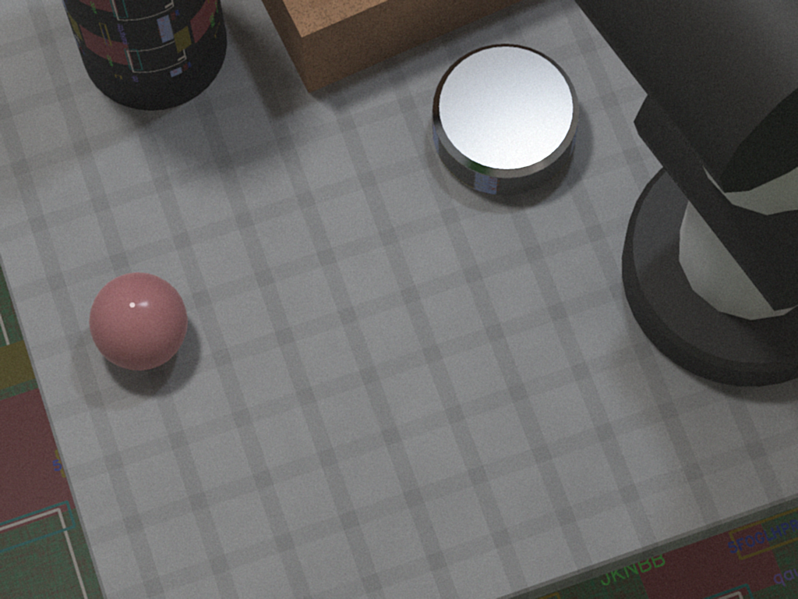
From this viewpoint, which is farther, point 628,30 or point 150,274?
point 150,274

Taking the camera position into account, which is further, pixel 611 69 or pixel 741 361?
pixel 611 69

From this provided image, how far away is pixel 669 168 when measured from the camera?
112.8 centimetres

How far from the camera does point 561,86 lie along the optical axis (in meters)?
1.29

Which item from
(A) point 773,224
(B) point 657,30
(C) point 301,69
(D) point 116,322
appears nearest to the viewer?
(B) point 657,30

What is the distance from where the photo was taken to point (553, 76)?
4.251 feet

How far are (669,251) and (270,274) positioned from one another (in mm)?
230

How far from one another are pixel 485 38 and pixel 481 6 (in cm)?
2.1

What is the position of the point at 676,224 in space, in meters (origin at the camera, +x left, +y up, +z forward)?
(-0.157, 0.043, 1.264)

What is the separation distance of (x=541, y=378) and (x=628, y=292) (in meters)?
0.07

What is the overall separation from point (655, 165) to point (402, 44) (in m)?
0.17

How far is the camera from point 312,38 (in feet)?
4.17

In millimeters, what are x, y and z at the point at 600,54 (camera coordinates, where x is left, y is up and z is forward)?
(-121, 146, 1339)

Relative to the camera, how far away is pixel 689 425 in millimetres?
1260

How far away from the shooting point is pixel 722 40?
82.8 centimetres

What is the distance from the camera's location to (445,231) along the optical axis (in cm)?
130.2

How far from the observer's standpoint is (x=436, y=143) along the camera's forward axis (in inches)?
51.26
